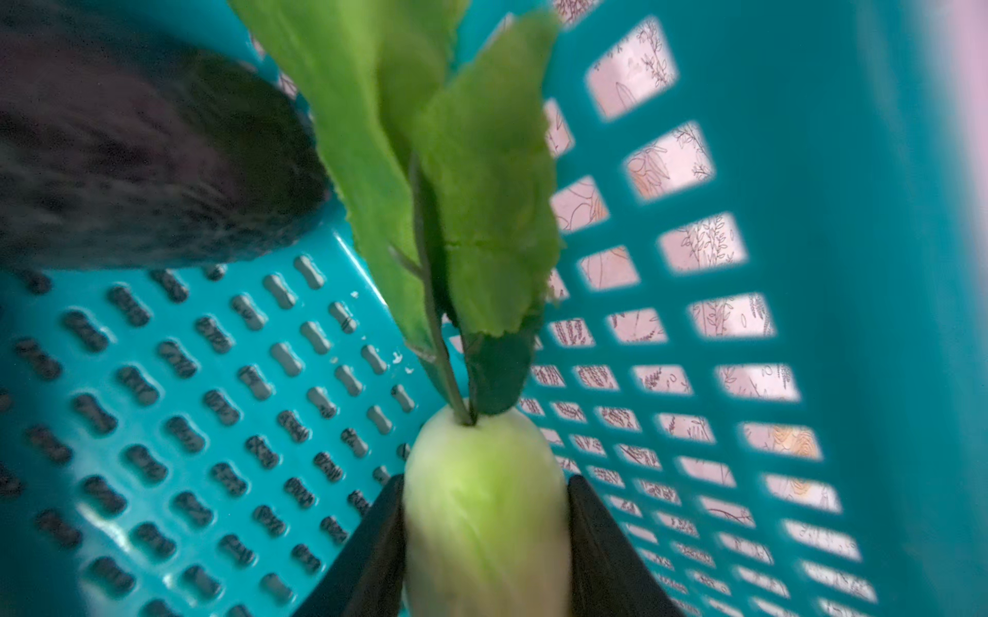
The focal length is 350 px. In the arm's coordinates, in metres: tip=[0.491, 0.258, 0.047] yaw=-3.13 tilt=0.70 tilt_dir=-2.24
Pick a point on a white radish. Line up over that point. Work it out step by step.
White radish: pixel (481, 512)
Spot straight below the gripper: (484, 497)
Offset right in the picture: about -0.012 m
Offset up in the picture: about 0.009 m, after correcting for the viewing angle (in raw pixels, the point is below the landing spot)
Picture right, in the arm's axes = (cos(yaw), sin(yaw)) = (cos(-3.13), sin(-3.13)) = (-1.000, -0.012)
Picture up, in the arm's axes = (-sin(yaw), cos(yaw)) = (0.012, -1.000)
Move = offset right * picture right + offset up * picture up = -0.012 * (-1.000, -0.012) + 0.009 * (0.012, -1.000) = (0.012, -0.009) m
Goal = tip + move = (0.491, 0.258) + (0.012, -0.009) = (0.503, 0.249) m
Length of the move = sqrt(0.012^2 + (-0.009)^2) = 0.015 m
Lined up already (within 0.02 m)? 0.015 < 0.02, so yes
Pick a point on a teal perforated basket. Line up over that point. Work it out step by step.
Teal perforated basket: pixel (883, 214)
Spot straight below the gripper: (484, 497)
Offset right in the picture: about 0.002 m
Offset up in the picture: about 0.054 m
Picture right, in the arm's axes = (cos(yaw), sin(yaw)) = (cos(-3.13), sin(-3.13)) = (-1.000, -0.012)
Picture up, in the arm's axes = (-sin(yaw), cos(yaw)) = (0.012, -1.000)
Move = offset right * picture right + offset up * picture up = 0.002 * (-1.000, -0.012) + 0.054 * (0.012, -1.000) = (-0.001, -0.054) m
Goal = tip + move = (0.491, 0.258) + (-0.001, -0.054) = (0.490, 0.204) m
Length of the move = sqrt((-0.001)^2 + (-0.054)^2) = 0.054 m
Lined up already (within 0.02 m)? 0.054 >= 0.02, so no
